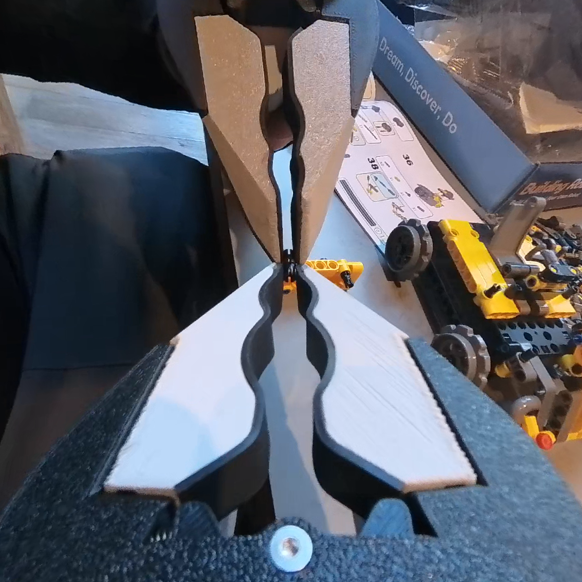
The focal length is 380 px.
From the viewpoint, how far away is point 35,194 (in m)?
0.316

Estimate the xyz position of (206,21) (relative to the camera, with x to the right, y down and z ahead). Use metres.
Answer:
(-0.033, -0.106, 0.155)

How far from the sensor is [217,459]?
0.066m

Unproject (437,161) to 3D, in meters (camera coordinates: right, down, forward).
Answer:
(0.144, -0.126, 0.376)

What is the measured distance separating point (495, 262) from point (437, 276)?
3.6 centimetres

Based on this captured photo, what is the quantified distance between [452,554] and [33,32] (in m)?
0.347

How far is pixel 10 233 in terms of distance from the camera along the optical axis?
29.1 centimetres

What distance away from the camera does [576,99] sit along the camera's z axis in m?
0.352

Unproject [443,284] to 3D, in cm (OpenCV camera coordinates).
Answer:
(9.6, -0.3, 23.6)

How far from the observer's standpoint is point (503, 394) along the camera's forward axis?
8.98 inches

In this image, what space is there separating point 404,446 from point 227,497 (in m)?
0.034

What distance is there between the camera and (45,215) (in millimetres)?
298

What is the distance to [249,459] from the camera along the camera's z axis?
0.068 meters

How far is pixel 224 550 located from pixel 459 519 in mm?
36

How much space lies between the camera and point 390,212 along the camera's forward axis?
30.2cm

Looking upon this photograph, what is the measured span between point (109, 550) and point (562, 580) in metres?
0.064

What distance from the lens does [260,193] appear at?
14.8 centimetres
